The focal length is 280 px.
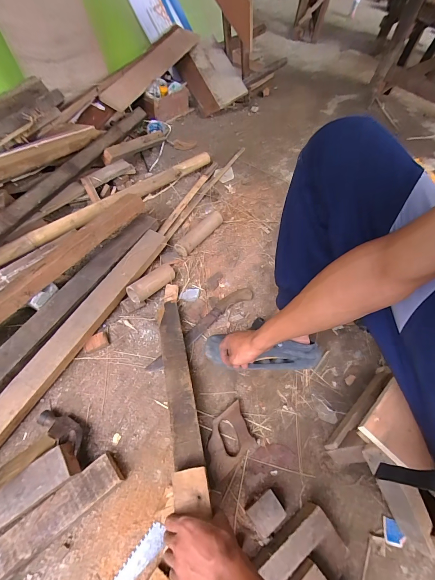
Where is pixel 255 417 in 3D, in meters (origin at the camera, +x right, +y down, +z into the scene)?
(0.088, 0.298, 0.652)

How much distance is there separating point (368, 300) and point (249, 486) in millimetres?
480

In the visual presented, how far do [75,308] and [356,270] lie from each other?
0.627 metres

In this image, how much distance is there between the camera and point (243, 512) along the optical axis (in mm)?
557

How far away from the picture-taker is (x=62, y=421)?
0.581 meters

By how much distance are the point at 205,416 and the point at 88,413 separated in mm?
260

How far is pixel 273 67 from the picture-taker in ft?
4.594

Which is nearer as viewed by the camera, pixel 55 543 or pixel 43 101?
pixel 55 543

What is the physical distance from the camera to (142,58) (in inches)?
42.52

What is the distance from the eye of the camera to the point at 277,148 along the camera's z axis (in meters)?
1.231

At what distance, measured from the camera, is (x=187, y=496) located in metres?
0.465

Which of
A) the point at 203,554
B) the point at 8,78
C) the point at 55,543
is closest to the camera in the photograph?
the point at 203,554

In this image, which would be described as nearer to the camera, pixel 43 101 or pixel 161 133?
pixel 43 101

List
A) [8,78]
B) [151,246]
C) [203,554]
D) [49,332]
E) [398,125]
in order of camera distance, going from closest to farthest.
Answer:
1. [203,554]
2. [49,332]
3. [151,246]
4. [8,78]
5. [398,125]

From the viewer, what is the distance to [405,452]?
1.359 feet

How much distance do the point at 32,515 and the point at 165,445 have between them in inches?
9.77

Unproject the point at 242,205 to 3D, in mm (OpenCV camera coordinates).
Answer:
(91, -306, 1007)

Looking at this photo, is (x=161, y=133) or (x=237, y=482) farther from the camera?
(x=161, y=133)

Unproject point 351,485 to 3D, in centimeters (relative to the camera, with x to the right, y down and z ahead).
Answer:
(28.8, 42.1, 60.2)

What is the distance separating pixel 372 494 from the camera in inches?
23.47

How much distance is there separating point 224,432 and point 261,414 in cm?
9.7

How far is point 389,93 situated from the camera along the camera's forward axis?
5.399 feet

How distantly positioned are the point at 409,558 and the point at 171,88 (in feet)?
5.060
